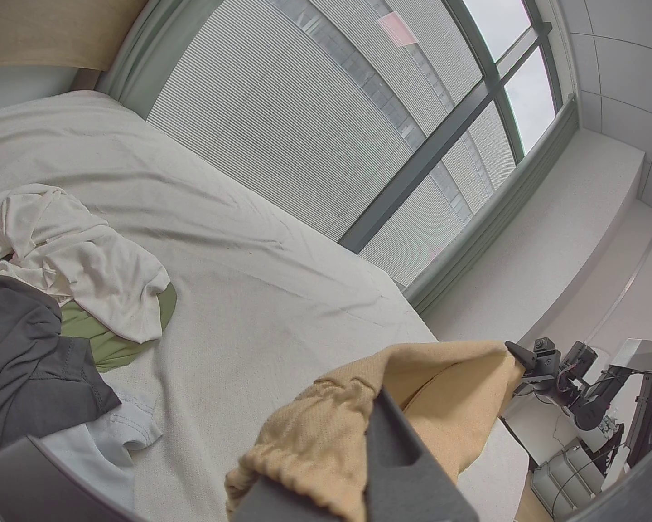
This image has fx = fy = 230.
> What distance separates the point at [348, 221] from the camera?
153.8 centimetres
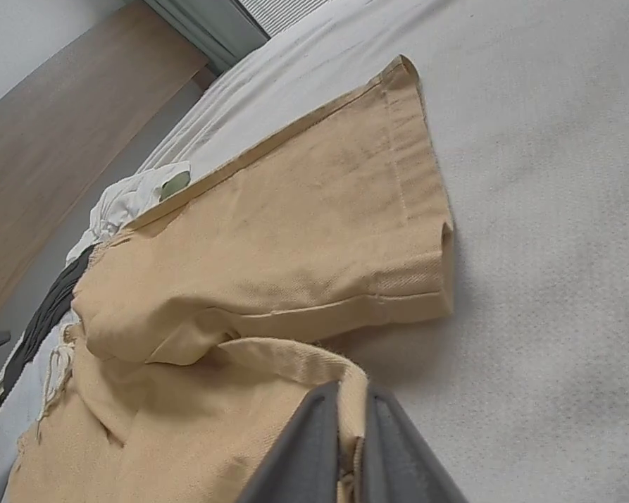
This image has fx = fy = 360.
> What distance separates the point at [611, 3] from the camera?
13.9 centimetres
